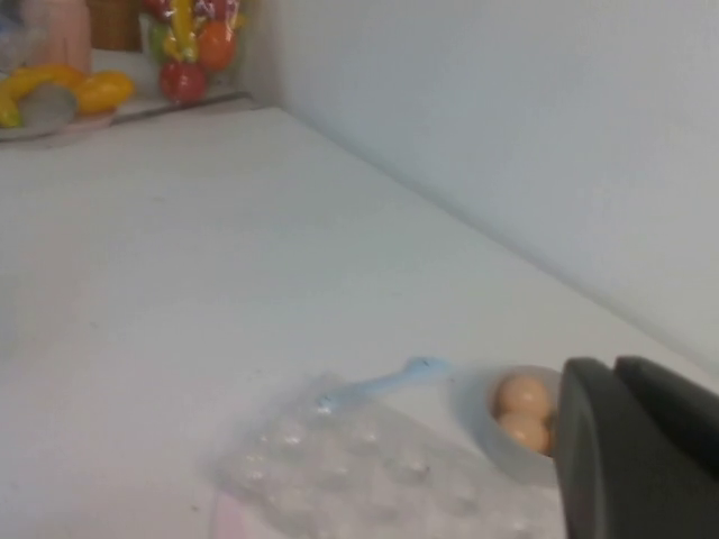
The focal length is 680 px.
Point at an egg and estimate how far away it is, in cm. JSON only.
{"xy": [528, 431], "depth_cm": 57.1}
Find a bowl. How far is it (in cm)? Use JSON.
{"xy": [528, 466], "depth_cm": 55.8}
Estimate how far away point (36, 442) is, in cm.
53.8
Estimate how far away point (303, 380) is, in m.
0.64
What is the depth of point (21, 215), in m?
0.83
